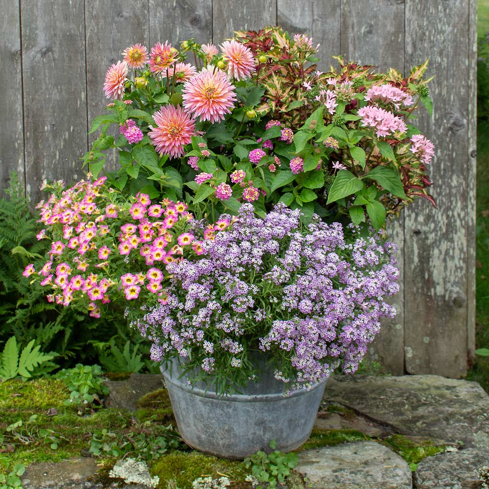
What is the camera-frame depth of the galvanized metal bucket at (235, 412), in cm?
280.5
